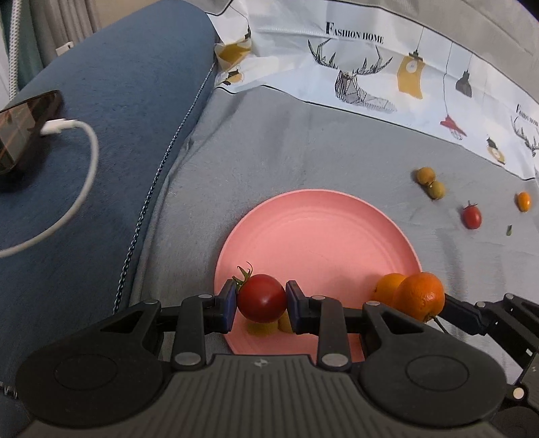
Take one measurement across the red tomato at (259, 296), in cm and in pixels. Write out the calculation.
True span ~ 2.8 cm
Edge pixels: (243, 283), (281, 315)
Span in the image = sqrt((281 - 243)**2 + (315 - 283)**2) = 50 px
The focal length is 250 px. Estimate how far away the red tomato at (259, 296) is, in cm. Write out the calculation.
Distance = focal length * true span / span in the image = 250 * 2.8 / 50 = 14.0 cm
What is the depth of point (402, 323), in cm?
7.8
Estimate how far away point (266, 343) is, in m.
0.192
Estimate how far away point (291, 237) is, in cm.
24.3
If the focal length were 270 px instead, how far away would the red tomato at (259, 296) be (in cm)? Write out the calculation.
Distance = focal length * true span / span in the image = 270 * 2.8 / 50 = 15.1 cm
